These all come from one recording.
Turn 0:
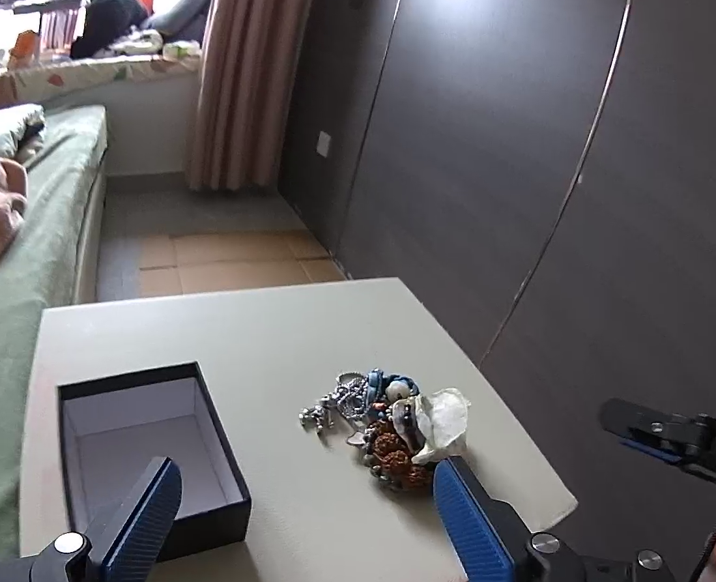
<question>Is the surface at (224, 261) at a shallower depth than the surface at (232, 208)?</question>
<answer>yep</answer>
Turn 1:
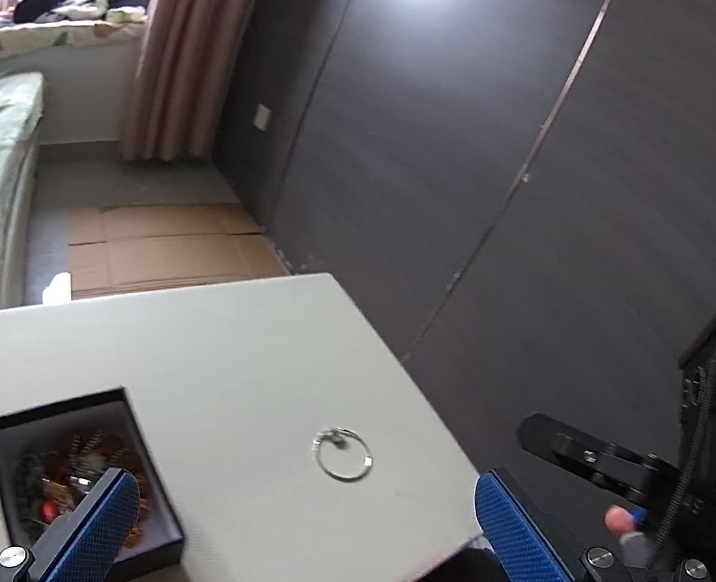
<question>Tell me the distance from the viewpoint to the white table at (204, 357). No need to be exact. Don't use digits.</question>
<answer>thirty-five centimetres</answer>
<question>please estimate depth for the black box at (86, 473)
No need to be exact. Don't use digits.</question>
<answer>nineteen centimetres</answer>
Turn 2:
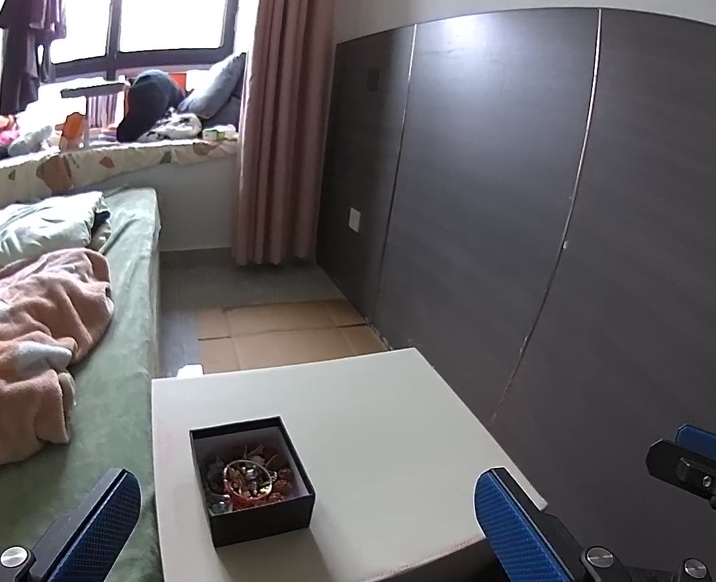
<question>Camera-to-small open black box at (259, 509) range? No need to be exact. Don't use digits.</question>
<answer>thirty-one centimetres</answer>
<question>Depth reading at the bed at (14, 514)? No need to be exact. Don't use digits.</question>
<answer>twenty-six centimetres</answer>
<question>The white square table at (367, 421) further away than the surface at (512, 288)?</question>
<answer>nope</answer>
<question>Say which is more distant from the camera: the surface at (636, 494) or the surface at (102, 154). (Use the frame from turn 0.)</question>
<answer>the surface at (102, 154)</answer>
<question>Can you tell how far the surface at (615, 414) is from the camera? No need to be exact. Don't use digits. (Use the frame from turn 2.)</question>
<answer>sixty-six centimetres</answer>
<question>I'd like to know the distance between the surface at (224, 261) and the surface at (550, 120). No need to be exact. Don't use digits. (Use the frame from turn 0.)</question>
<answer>one hundred eight centimetres</answer>
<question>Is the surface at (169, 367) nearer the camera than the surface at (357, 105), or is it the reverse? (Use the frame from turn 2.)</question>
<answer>the surface at (169, 367)</answer>
